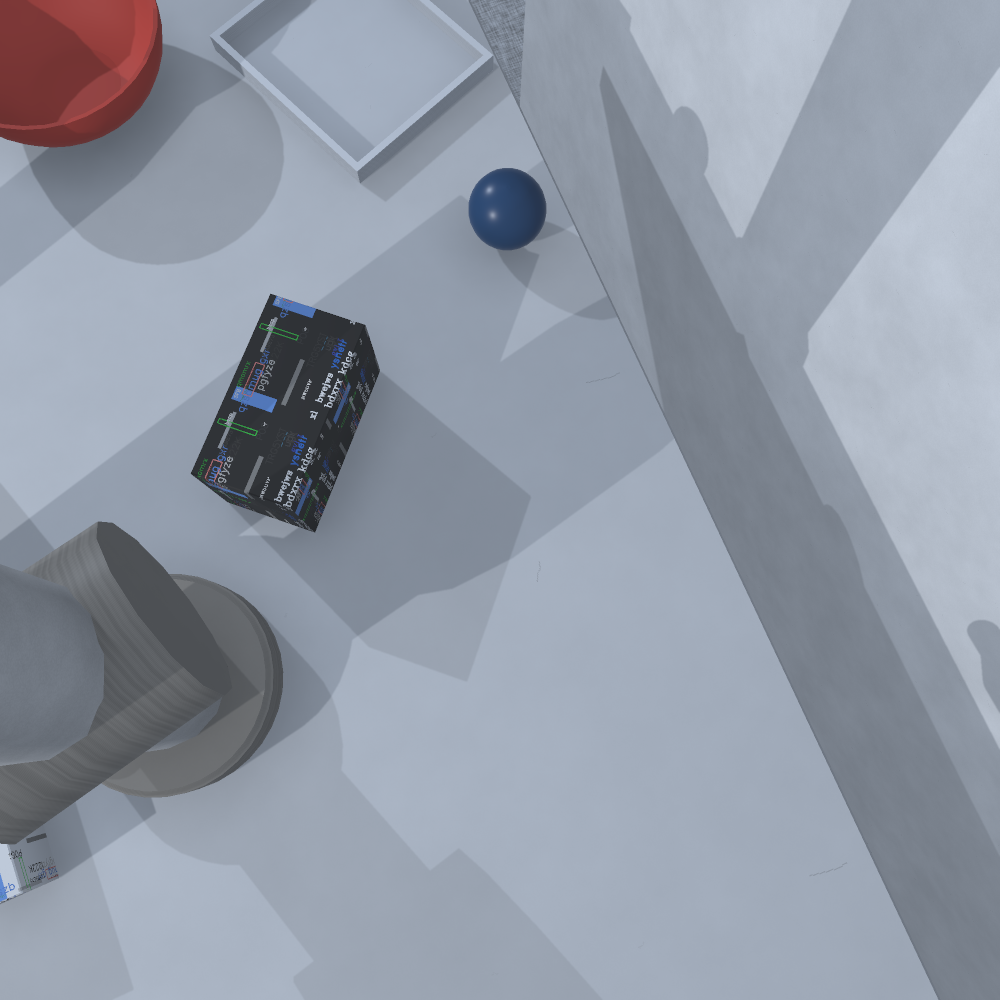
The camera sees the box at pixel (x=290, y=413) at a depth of 53.6 cm.
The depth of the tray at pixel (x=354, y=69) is 68.1 cm.
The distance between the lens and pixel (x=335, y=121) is 67.0 cm.
